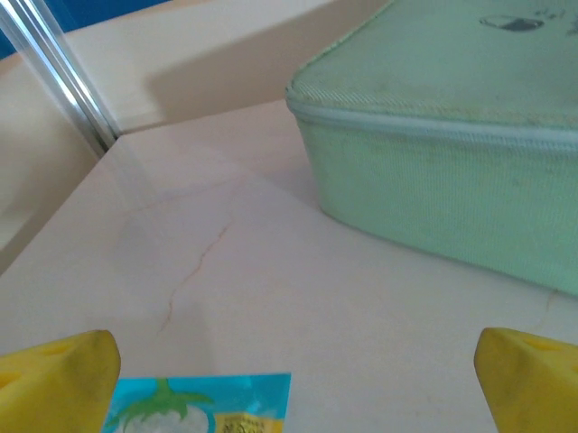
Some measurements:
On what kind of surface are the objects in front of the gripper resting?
They are resting on a pale, marble-like surface with faint reddish veins.
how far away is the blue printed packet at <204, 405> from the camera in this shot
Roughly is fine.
I'd estimate 16 centimetres.
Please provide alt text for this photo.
A gripper with yellow fingers faces a pale green zipped case and a blue printed packet on a light, veined surface.
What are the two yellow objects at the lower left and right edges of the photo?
The gripper's fingers
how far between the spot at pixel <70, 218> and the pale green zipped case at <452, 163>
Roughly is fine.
I'd say 35 centimetres.
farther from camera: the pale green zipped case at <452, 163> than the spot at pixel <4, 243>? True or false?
False
